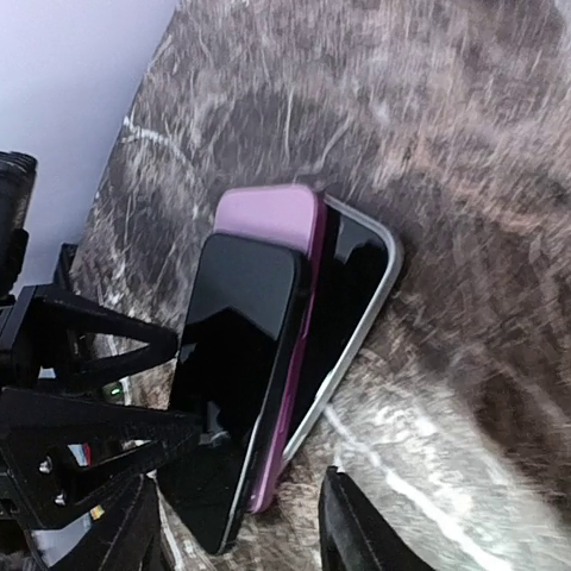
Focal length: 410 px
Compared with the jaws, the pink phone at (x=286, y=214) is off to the right.
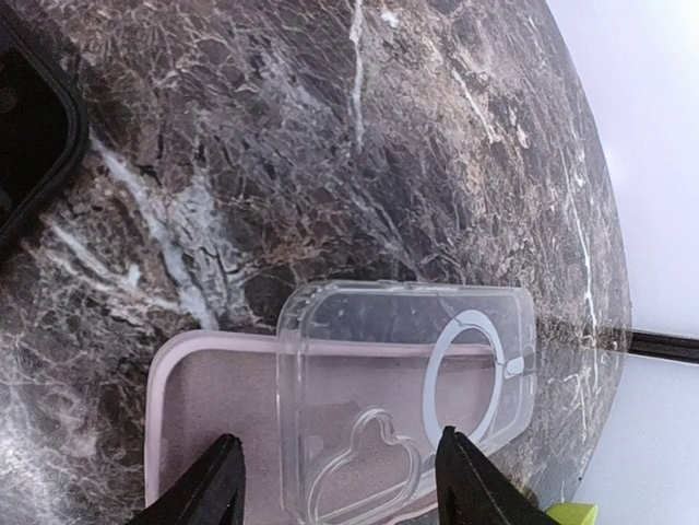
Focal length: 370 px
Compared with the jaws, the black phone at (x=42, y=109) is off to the left.
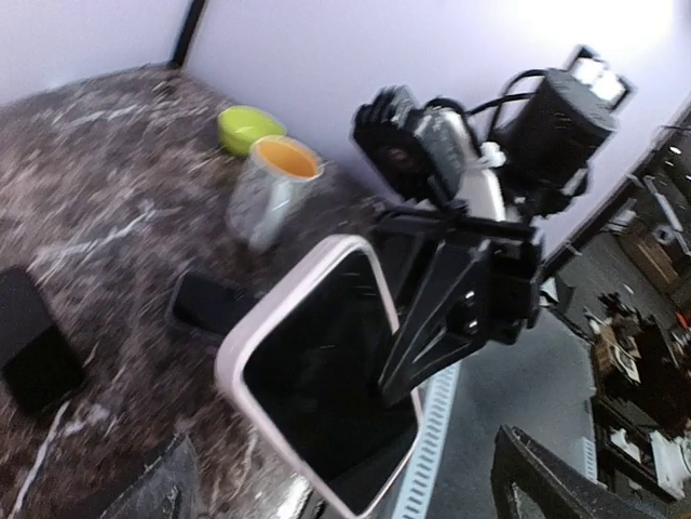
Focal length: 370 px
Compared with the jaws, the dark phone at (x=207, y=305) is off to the left.
